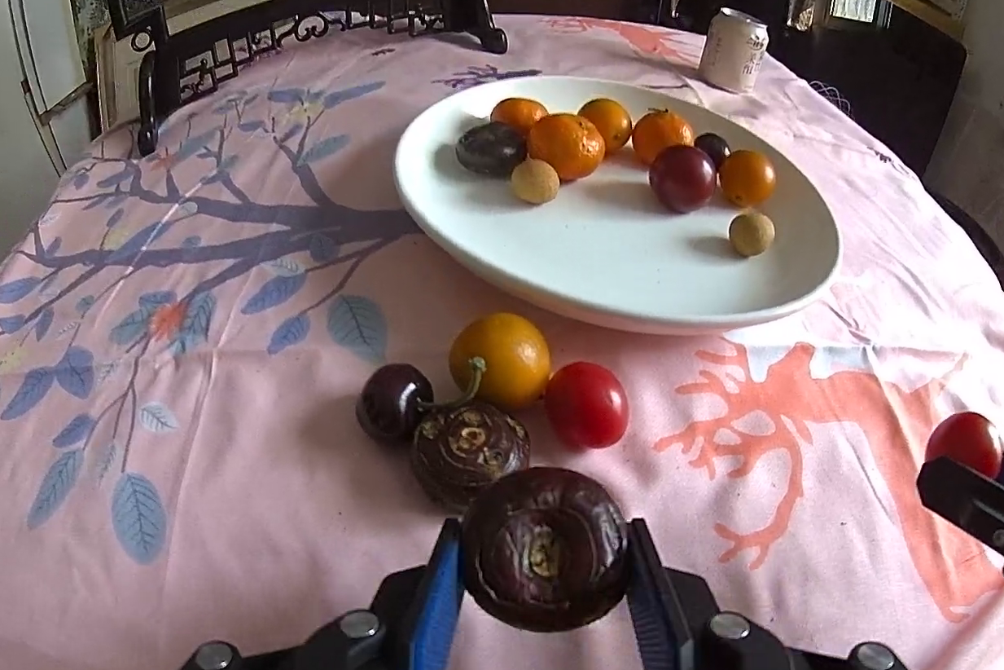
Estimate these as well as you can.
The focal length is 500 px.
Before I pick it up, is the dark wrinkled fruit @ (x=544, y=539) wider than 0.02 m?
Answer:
yes
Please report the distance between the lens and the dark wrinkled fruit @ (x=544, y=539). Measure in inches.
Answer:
4.3 in
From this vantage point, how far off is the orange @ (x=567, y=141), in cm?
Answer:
24.8 cm
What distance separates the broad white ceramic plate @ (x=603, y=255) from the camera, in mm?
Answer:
241 mm
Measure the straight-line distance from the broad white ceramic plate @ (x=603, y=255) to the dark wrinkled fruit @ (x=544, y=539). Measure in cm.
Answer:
17.0 cm
